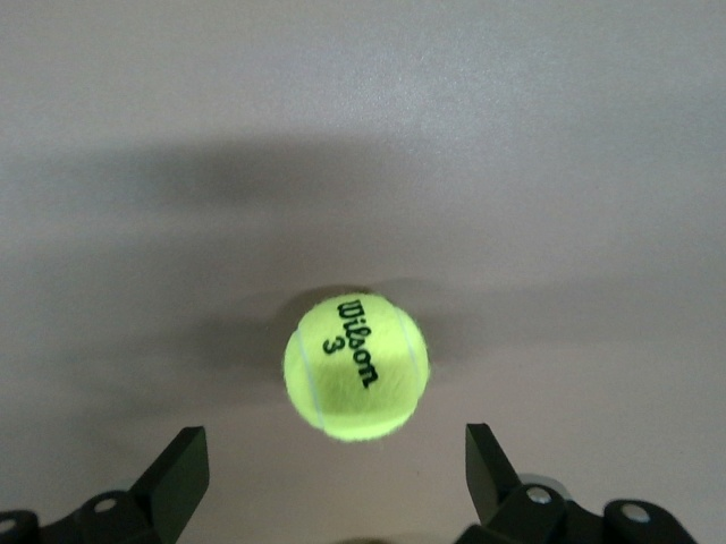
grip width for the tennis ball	6.3 cm
